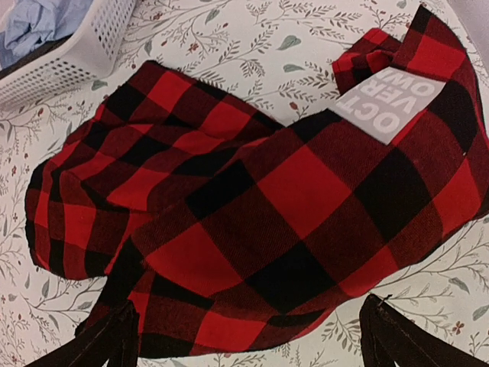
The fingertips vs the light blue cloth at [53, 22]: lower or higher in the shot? lower
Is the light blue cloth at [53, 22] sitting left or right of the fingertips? left
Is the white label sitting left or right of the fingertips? right
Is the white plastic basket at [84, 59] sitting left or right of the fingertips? left
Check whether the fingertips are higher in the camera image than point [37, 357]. yes
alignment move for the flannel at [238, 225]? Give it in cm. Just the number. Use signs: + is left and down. 0.5, -0.9
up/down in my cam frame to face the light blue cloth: up
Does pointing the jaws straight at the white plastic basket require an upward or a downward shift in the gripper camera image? up
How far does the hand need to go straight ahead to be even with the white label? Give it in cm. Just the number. 8.3
